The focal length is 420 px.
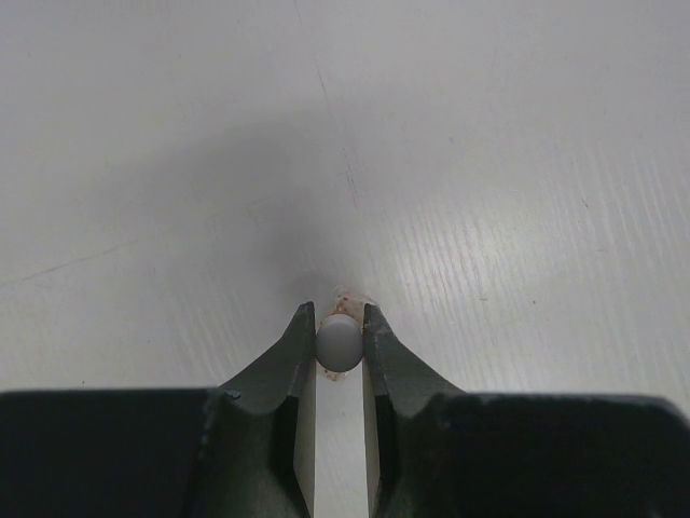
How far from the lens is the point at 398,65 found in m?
0.192

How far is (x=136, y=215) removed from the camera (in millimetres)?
197

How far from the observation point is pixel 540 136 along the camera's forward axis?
0.635 ft

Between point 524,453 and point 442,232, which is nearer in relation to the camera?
point 524,453

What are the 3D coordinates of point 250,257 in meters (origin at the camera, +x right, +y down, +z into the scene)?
(-0.045, -0.004, 0.198)

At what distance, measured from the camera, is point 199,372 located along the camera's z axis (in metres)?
0.203

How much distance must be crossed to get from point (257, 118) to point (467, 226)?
109 mm

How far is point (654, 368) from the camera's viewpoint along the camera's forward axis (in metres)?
0.201

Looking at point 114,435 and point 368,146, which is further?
point 368,146

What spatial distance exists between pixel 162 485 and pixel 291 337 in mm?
80

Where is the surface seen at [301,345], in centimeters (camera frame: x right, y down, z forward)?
(-1.1, 2.0, 10.4)

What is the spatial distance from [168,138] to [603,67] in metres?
0.202

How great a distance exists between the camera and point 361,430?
0.204m

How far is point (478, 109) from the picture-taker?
0.633 ft

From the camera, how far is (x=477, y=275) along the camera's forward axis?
0.198 meters

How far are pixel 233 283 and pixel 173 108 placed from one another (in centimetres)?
8.5

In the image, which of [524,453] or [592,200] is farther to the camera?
[592,200]
